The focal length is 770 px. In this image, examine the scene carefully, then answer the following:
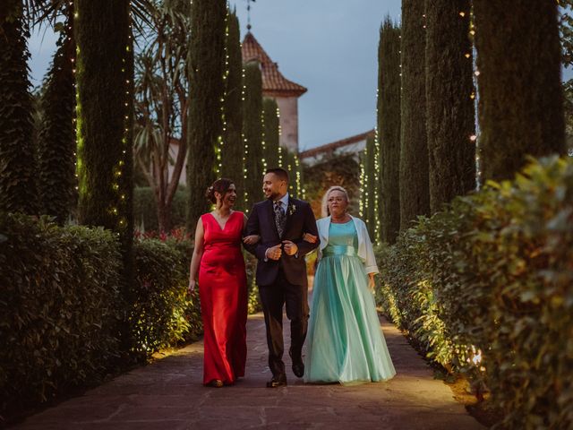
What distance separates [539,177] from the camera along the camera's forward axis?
3129 millimetres

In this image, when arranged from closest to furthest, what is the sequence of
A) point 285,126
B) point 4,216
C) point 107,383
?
point 4,216 < point 107,383 < point 285,126

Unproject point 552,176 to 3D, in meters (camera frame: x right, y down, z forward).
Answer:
(1.07, -0.15, 3.09)

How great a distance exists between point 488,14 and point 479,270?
1.63 metres

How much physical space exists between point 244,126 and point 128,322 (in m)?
17.1

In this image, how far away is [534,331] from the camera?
3545 mm

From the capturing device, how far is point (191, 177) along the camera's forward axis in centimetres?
1409

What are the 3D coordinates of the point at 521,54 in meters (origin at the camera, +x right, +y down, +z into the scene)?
(1.44, -0.99, 4.73)

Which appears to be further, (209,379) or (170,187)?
(170,187)

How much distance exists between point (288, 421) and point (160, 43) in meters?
22.6

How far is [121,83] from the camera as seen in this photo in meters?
8.98

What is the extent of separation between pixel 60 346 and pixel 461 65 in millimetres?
5618

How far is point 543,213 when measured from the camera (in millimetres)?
3197

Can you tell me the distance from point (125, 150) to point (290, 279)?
9.35 ft

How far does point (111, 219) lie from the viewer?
8711 mm

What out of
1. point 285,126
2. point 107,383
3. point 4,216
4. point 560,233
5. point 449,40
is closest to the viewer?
point 560,233

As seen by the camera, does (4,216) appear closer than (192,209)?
Yes

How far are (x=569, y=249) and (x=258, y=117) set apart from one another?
23167mm

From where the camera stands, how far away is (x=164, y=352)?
401 inches

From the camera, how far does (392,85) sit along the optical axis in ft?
65.1

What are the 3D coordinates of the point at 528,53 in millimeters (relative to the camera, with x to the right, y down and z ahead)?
(1485, -991, 4727)

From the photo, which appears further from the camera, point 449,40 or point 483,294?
point 449,40

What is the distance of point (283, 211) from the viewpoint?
7.56 metres
